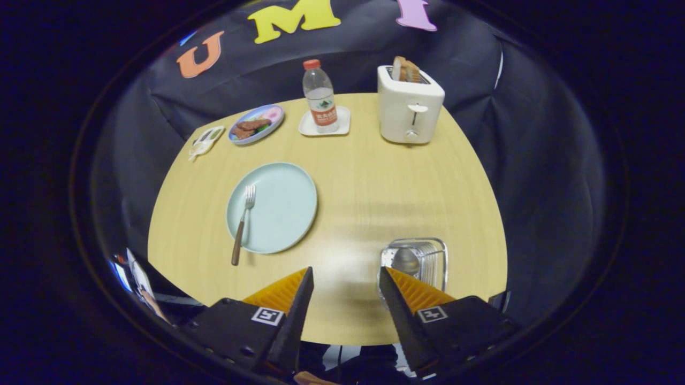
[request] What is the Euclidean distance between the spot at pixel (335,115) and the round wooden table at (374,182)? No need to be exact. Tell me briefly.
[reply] Approximately 22 centimetres.
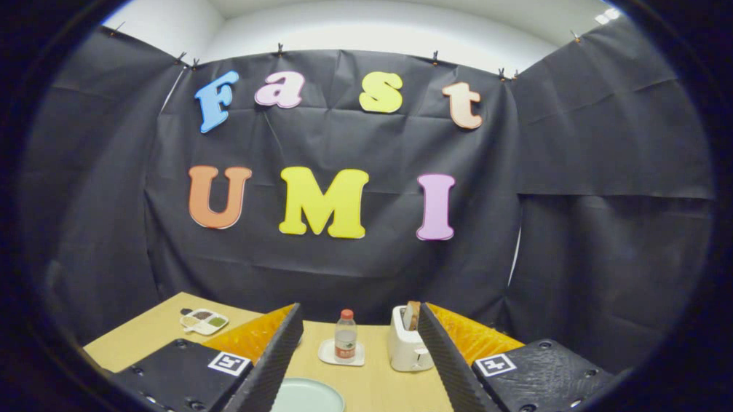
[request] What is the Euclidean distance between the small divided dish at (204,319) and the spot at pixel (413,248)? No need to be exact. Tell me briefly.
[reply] Approximately 89 centimetres.
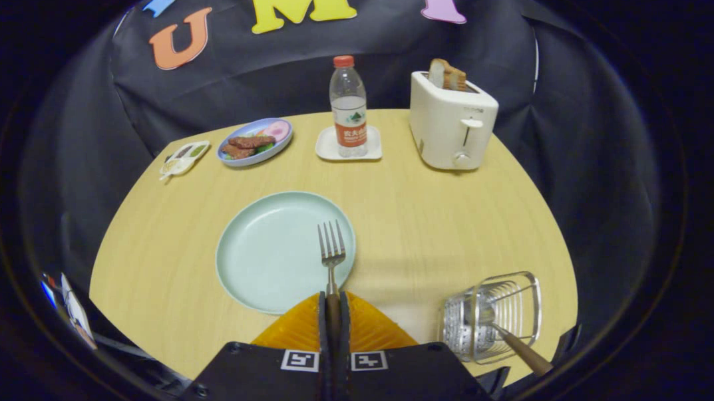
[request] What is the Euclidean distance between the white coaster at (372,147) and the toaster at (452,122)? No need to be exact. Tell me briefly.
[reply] Approximately 19 centimetres.
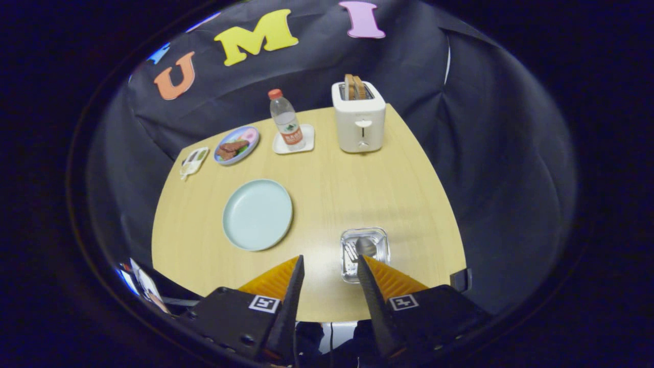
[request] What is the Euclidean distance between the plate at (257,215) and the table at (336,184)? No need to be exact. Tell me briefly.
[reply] Approximately 23 centimetres.
